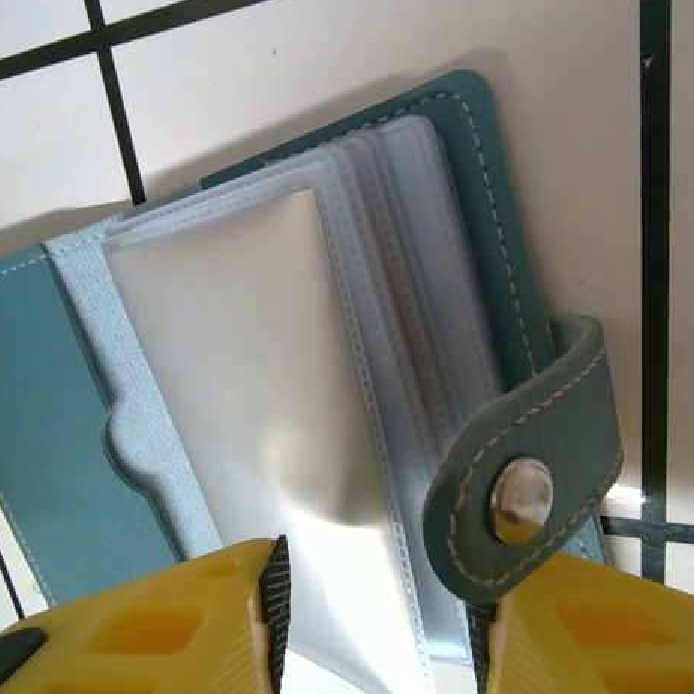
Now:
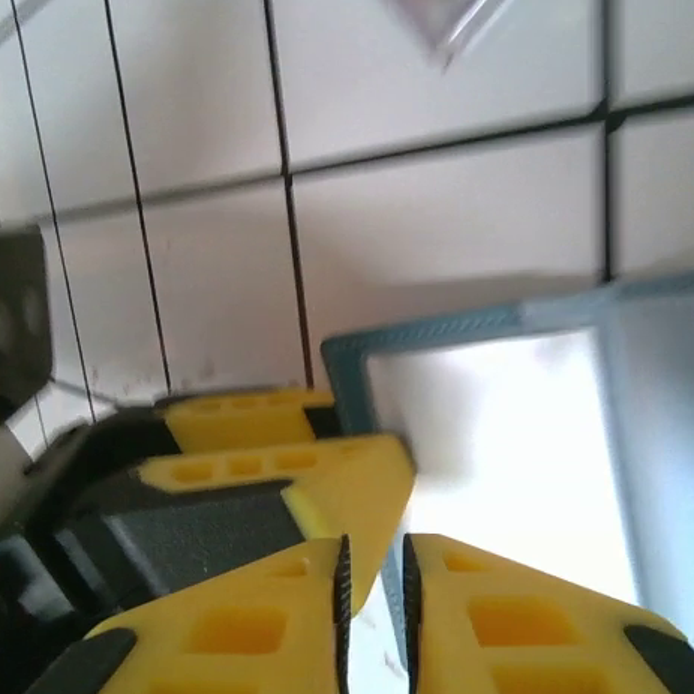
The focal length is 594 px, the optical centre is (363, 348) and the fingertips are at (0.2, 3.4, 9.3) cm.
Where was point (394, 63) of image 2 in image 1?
out of view
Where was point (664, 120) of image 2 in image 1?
[133, 38]
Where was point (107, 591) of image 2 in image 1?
out of view
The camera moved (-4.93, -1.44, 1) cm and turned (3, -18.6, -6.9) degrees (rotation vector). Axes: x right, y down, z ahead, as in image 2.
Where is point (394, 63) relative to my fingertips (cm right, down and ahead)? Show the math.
Match in image 1: out of view, so can't triangulate
Depth ≈ 14.7 cm
Right of the camera = (x − centre x) × depth ÷ focal length = (394 − 363) × 14.7 ÷ 594 = 0.8 cm
Down from the camera = (y − centre y) × depth ÷ focal length = (63 − 348) × 14.7 ÷ 594 = -7.1 cm
Offset = (right, down, depth) − fingertips = (0.8, -7.1, 14.7) − (0.2, 3.4, 9.3) = (0.6, -10.5, 5.4) cm
If I closed now, would that point be between the fingertips? no
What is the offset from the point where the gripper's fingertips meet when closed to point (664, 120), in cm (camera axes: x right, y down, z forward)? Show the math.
Match in image 1: (133, 38)
Lens distortion: small
With the camera's turn undone = (133, 38) rotated by (-3, 18.6, 6.9) degrees = (372, 81)
Disparity in x = 372 − 664 = -292 px
Pixels from centre = 372 − 363 = 9 px
Depth = (focal length × move right − pixels from centre × move ahead) ÷ disparity = (594 × (-4.93) − 9 × 1) ÷ (-292) = (-2928.42 − 9) ÷ (-292) = -2937.42 ÷ (-292) = 10.1 cm
Right of the camera = (x − centre x) × depth ÷ focal length = (664 − 363) × 10.1 ÷ 594 = 5.1 cm
Down from the camera = (y − centre y) × depth ÷ focal length = (120 − 348) × 10.1 ÷ 594 = -3.9 cm
Offset = (right, down, depth) − fingertips = (5.1, -3.9, 10.1) − (0.2, 3.4, 9.3) = (4.9, -7.3, 0.8) cm
If I closed now, would that point be between the fingertips? no
